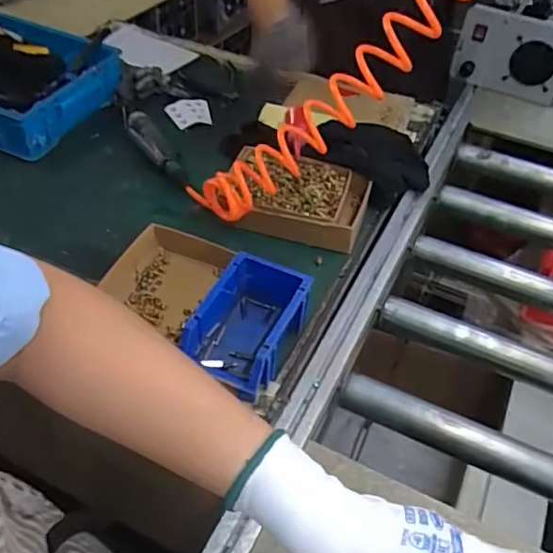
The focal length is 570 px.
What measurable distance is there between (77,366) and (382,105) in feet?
3.16

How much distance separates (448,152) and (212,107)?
483mm

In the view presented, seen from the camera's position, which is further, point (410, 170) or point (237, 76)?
point (237, 76)

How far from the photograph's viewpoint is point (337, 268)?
822mm

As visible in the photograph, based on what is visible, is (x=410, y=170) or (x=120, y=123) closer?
(x=410, y=170)

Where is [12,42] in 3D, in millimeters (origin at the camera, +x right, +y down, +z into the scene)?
(-516, -457, 1121)

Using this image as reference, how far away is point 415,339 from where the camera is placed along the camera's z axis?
1291 mm

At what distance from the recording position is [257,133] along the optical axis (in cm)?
97.5

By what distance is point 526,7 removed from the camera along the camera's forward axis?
1317mm

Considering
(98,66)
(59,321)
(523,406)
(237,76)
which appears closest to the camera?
(59,321)

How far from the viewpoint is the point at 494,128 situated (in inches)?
46.54

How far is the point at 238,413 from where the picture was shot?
32.5 cm

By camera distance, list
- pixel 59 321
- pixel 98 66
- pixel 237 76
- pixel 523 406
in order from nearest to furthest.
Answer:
pixel 59 321 → pixel 523 406 → pixel 98 66 → pixel 237 76

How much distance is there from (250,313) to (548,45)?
3.009 ft

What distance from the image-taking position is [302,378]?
0.70 meters

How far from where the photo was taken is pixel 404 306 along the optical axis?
0.82 m

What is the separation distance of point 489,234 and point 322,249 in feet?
1.27

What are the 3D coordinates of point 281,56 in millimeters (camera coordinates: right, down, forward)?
(10, -461, 1214)

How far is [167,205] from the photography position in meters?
0.91

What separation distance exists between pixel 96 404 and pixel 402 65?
0.58 m

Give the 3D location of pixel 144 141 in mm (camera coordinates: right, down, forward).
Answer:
(-223, -227, 970)

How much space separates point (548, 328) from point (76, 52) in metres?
1.04

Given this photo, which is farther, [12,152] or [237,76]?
[237,76]
